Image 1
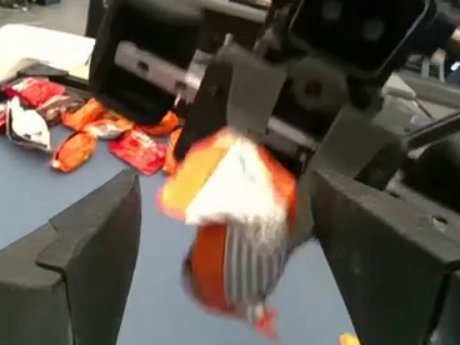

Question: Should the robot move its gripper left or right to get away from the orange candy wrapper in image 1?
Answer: Right.

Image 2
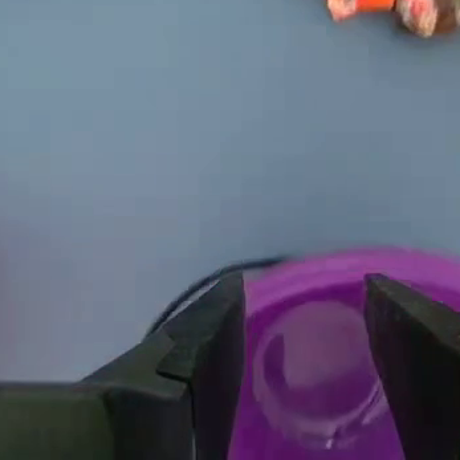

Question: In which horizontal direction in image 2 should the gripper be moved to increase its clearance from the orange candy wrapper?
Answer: Left.

